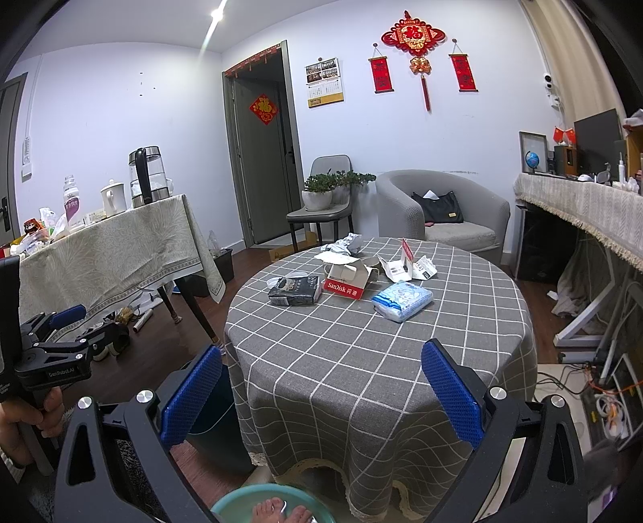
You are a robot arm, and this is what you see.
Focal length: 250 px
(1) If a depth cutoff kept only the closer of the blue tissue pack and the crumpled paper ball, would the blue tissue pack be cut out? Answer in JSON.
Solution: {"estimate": "no"}
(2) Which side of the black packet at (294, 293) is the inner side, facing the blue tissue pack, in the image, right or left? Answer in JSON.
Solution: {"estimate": "right"}
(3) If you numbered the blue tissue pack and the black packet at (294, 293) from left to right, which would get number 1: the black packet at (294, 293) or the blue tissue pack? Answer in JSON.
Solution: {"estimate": "the black packet"}
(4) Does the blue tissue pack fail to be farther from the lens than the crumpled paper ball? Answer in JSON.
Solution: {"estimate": "yes"}
